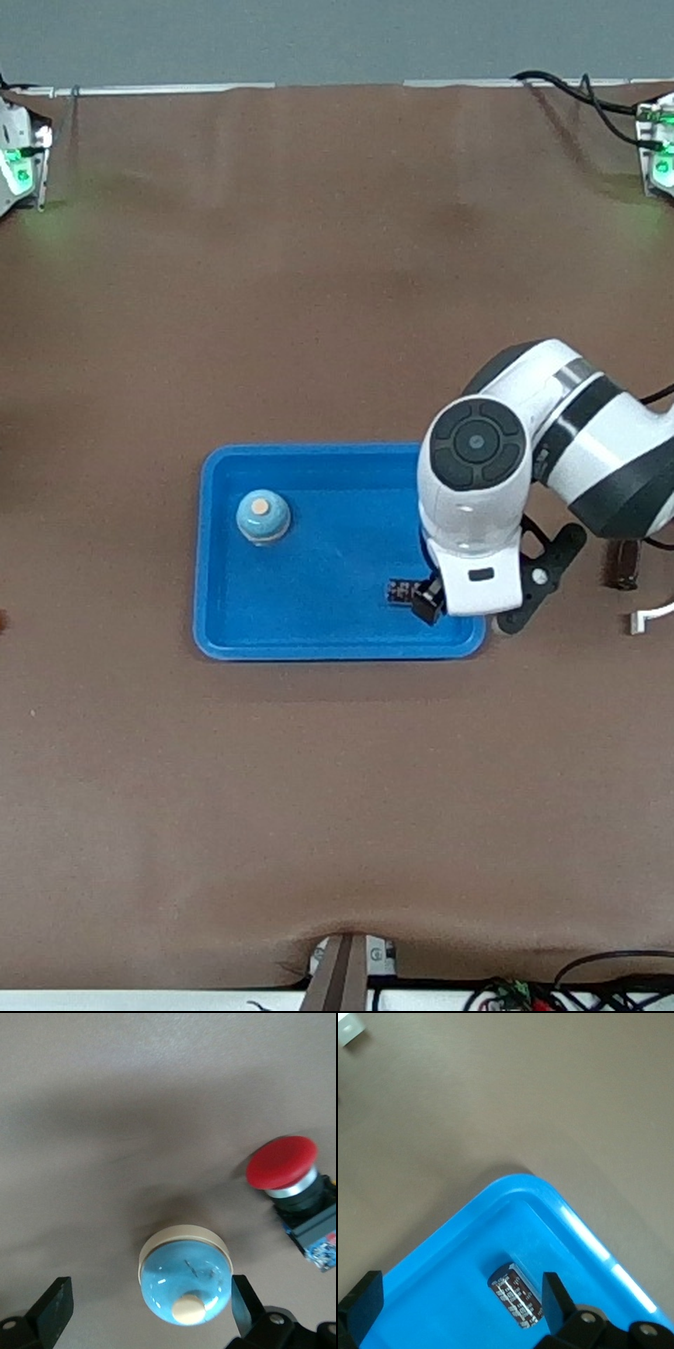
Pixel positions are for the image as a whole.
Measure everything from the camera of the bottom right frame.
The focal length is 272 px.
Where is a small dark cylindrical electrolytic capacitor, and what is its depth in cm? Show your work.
Location: (515, 1295)
Edge pixels: (497, 1269), (537, 1322)
Size in the image = √((537 - 497)² + (1322 - 1269)²) = 66 px
Actual size ≈ 5.3 cm
Depth = focal length × actual size / size in the image = 272 × 5.3 / 66 = 21.8 cm
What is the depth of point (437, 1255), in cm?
22.8
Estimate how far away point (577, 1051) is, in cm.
22.6
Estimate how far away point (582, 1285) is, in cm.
24.1
